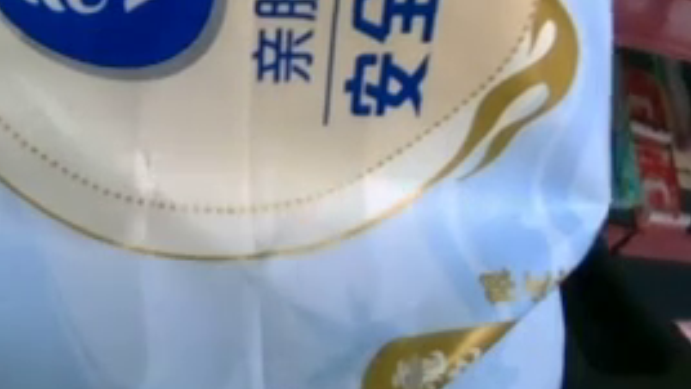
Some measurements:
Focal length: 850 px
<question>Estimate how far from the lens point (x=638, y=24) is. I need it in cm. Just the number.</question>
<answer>50.5</answer>
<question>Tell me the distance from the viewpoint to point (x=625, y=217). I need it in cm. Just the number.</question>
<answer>104.1</answer>
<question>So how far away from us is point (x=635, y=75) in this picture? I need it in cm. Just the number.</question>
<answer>111.1</answer>
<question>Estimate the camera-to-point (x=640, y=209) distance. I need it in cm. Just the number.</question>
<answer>106.1</answer>
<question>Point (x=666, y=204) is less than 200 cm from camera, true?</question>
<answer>yes</answer>
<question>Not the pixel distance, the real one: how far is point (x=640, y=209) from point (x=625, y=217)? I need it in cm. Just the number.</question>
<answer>3.2</answer>
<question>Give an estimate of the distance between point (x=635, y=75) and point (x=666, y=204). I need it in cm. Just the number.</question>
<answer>15.9</answer>
